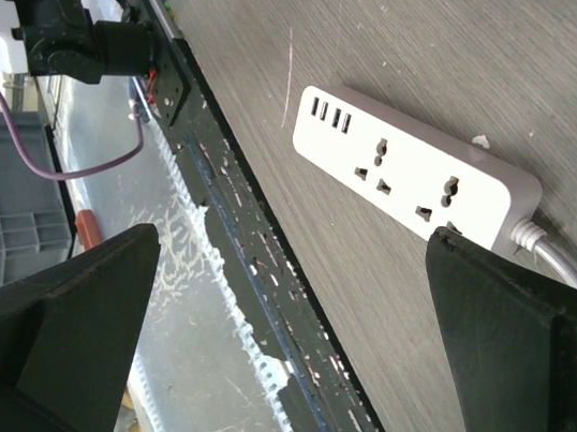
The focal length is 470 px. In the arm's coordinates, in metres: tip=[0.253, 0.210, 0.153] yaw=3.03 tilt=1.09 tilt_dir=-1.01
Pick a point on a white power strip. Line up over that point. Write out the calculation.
White power strip: pixel (434, 180)
Going straight down, the gripper lands at: (474, 201)
Offset right in the picture ≈ -0.022 m
Offset up in the picture ≈ 0.009 m
Picture right, in the arm's axes = (cos(yaw), sin(yaw)) = (cos(3.03), sin(3.03)) = (-0.994, 0.111)
Picture up, in the arm's axes = (-sin(yaw), cos(yaw)) = (-0.111, -0.994)
Move = offset right * picture right + offset up * picture up = -0.022 * (-0.994, 0.111) + 0.009 * (-0.111, -0.994) = (0.021, -0.011) m
Target = tip + move = (0.253, 0.210) + (0.021, -0.011) = (0.274, 0.199) m
Length of the move = sqrt(0.021^2 + (-0.011)^2) = 0.024 m
Lined up before moving (within 0.02 m)? 0.024 >= 0.02, so no
